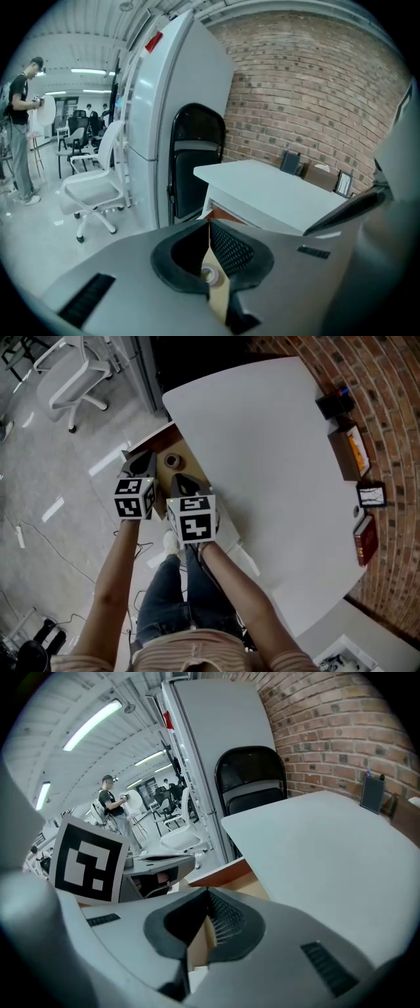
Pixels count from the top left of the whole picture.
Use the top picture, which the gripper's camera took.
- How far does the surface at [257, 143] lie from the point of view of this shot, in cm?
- About 65.2 cm.
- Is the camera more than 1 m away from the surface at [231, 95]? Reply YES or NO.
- NO.
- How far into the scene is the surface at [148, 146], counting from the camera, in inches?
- About 14.7 in.
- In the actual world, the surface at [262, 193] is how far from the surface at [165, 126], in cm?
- About 43.9 cm.
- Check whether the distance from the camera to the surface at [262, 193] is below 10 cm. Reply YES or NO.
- NO.
